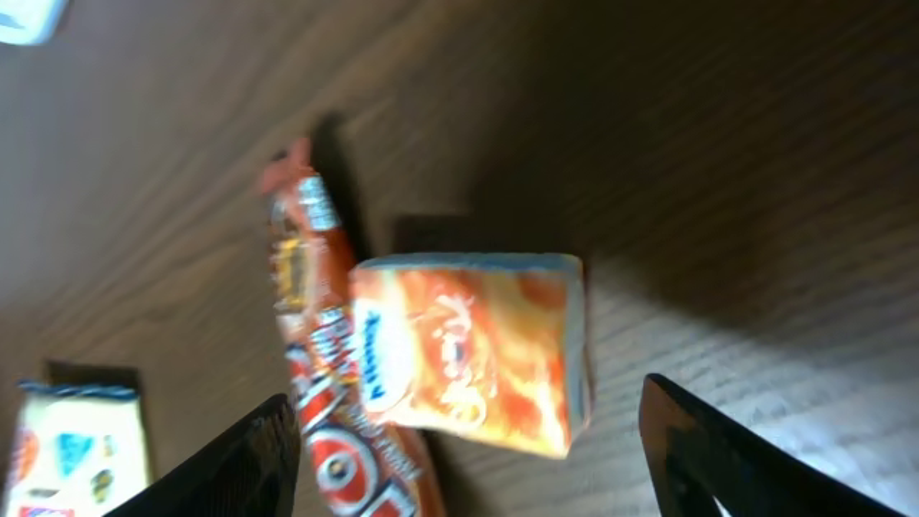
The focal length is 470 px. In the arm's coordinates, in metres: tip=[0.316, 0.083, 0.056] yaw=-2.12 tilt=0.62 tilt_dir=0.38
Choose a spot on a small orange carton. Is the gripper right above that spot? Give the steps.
Small orange carton: pixel (474, 345)
Where the gripper would land: (523, 377)
Offset right in the picture ≈ -0.015 m
Offset up in the picture ≈ 0.007 m
Picture right, in the arm's axes = (cos(yaw), sin(yaw)) = (cos(-2.12), sin(-2.12)) = (-0.522, -0.853)
Picture up, in the arm's axes = (-sin(yaw), cos(yaw)) = (0.853, -0.522)
Move = offset right * picture right + offset up * picture up = -0.015 * (-0.522, -0.853) + 0.007 * (0.853, -0.522) = (0.014, 0.009) m
New position = tip + move = (0.316, 0.083) + (0.014, 0.009) = (0.330, 0.092) m
Distance to move = sqrt(0.014^2 + 0.009^2) = 0.017 m
Lined up (within 0.02 m)? 0.017 < 0.02, so yes
